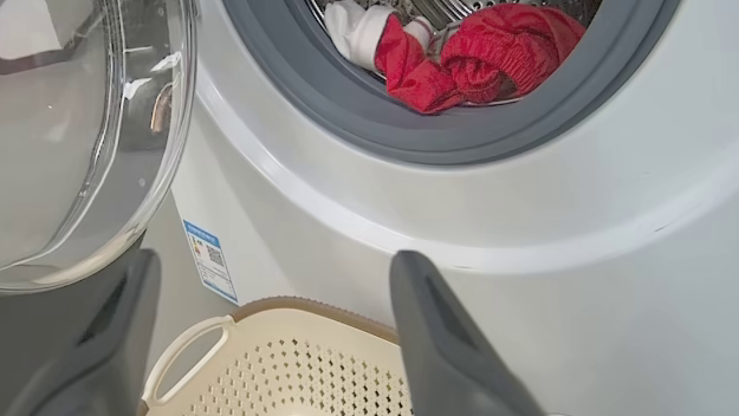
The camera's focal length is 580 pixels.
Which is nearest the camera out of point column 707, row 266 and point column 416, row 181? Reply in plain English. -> Point column 707, row 266 is closer to the camera.
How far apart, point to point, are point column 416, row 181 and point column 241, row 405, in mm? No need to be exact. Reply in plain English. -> 290 millimeters or so.
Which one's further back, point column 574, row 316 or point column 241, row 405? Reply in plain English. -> My answer is point column 241, row 405.
